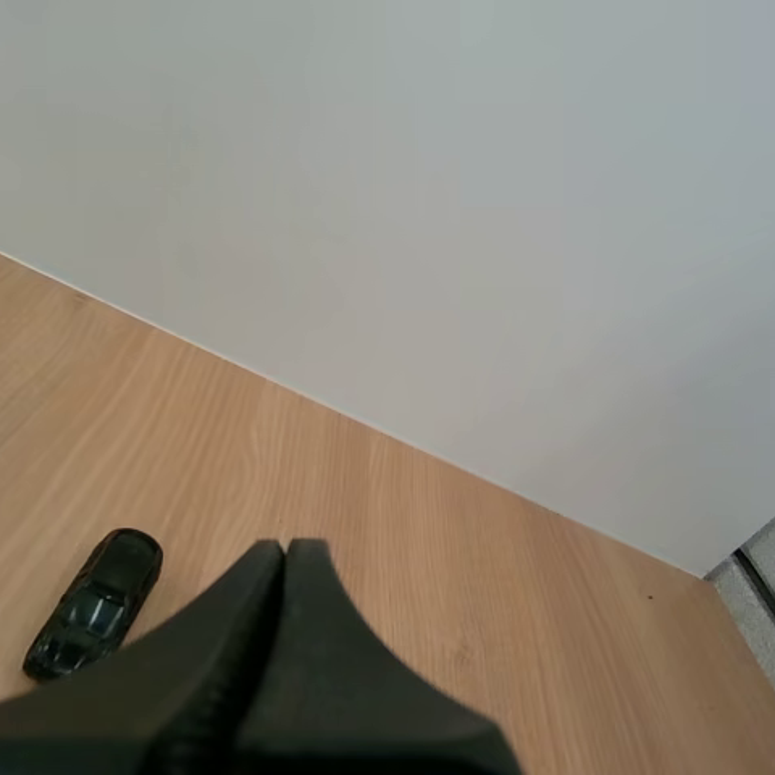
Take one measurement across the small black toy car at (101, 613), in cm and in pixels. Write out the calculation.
Actual span ≈ 2.7 cm
Edges: (66, 591), (128, 630)
Span in the image = sqrt((128 - 66)^2 + (630 - 591)^2) = 73 px
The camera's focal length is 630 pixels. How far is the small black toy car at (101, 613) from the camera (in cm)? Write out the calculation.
Distance = focal length * actual span / span in the image = 630 * 2.7 / 73 = 23.3 cm
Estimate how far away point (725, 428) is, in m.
0.46
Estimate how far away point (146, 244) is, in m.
0.39
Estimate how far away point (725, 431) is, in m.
0.46
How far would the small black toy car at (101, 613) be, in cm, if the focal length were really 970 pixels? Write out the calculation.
Distance = focal length * actual span / span in the image = 970 * 2.7 / 73 = 35.9 cm
